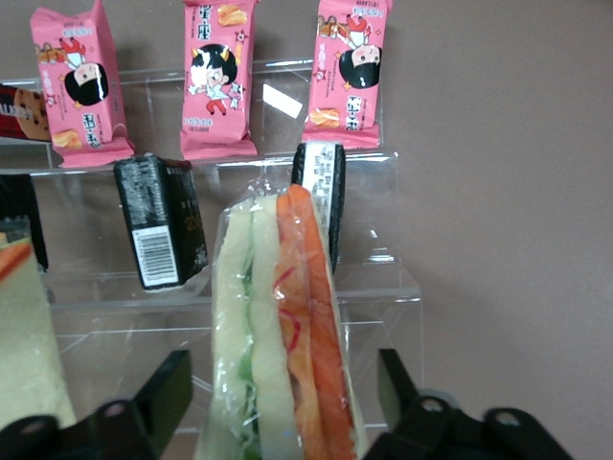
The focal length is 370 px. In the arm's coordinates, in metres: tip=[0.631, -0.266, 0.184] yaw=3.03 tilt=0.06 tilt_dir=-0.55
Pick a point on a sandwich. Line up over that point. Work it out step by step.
Sandwich: pixel (284, 335)
Spot straight below the gripper: (287, 357)
Offset right in the image ≈ 0.001 m
Offset up in the image ≈ 0.015 m
Image right, in the arm's axes = (cos(yaw), sin(yaw)) = (cos(3.03), sin(3.03)) = (-0.994, 0.111)
Image up, in the arm's axes = (-sin(yaw), cos(yaw)) = (-0.111, -0.994)
Move = offset right × image right + offset up × image up = 0.001 × (-0.994, 0.111) + 0.015 × (-0.111, -0.994) = (-0.003, -0.015) m
Goal = tip + move = (0.631, -0.266) + (-0.003, -0.015) = (0.628, -0.281) m
Distance to move = √((-0.003)² + (-0.015)²) = 0.015 m
Lined up before the move (within 0.02 m)? 0.015 < 0.02, so yes
